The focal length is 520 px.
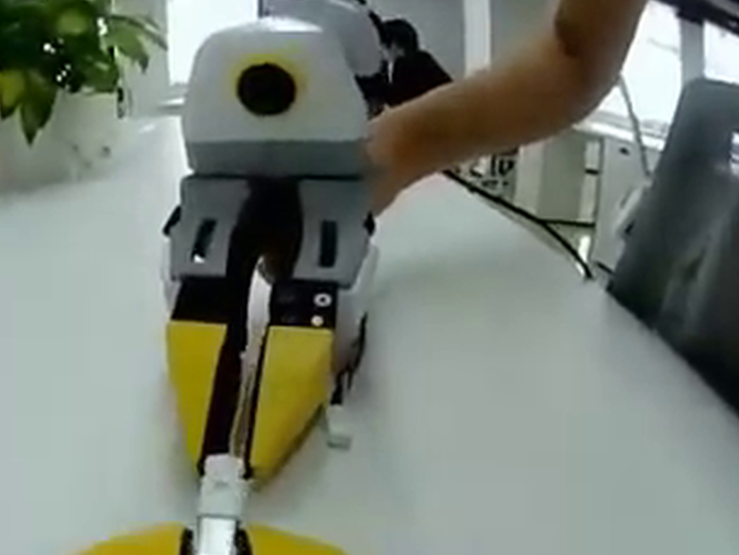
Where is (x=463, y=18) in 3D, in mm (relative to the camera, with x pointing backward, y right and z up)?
(-5242, 1223, 2859)

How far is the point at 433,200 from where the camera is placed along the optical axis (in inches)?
21.46

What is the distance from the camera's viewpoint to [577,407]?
20.8cm

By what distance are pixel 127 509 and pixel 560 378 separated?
19.2 centimetres

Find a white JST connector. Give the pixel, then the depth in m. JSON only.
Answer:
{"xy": [222, 507], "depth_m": 0.118}

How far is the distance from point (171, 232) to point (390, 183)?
0.137 meters

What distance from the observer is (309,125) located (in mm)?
199

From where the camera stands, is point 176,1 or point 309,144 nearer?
point 309,144

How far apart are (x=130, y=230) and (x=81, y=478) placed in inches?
11.59

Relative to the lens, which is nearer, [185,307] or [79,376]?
[185,307]

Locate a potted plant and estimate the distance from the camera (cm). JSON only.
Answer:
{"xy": [25, 49], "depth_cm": 46.9}

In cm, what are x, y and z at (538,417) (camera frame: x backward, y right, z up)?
(-20.0, 7.3, -5.6)

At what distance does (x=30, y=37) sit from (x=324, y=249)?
0.548m

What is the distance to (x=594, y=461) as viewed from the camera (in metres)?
0.175

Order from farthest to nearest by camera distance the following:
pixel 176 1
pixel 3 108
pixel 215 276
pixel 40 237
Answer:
pixel 176 1
pixel 3 108
pixel 40 237
pixel 215 276

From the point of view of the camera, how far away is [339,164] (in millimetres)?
219

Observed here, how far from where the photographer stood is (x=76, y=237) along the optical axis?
368mm

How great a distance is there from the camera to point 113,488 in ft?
0.454

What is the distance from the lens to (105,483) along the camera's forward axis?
14.0 cm
